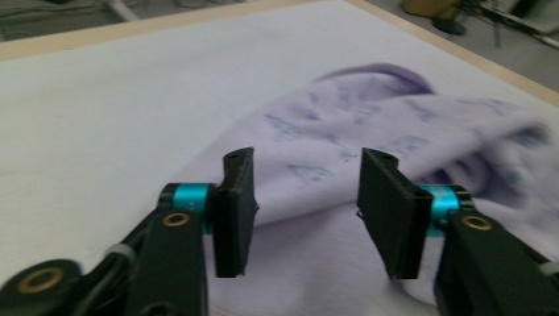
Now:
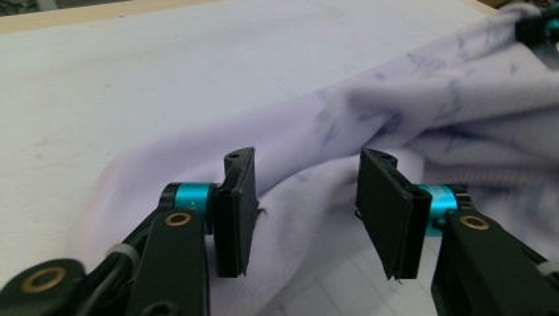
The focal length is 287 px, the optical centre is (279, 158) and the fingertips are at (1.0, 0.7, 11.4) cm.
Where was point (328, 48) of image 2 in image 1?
[273, 72]
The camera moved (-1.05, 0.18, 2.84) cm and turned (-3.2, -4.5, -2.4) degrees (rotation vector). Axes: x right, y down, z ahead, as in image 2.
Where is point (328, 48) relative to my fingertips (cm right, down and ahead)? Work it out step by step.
In image 1: (273, 72)
Lens distortion: too large to triangulate
Depth ≈ 25.6 cm
Right of the camera = (x - centre x) * depth / focal length = (328 - 279) * 25.6 / 287 = 4.4 cm
Down from the camera = (y - centre y) * depth / focal length = (48 - 158) * 25.6 / 287 = -9.8 cm
From the fingertips = (right, down, depth) - fingertips = (4.4, -9.8, 25.6) - (1.0, 0.7, 11.4) = (3.4, -10.5, 14.2) cm
Between the fingers? no
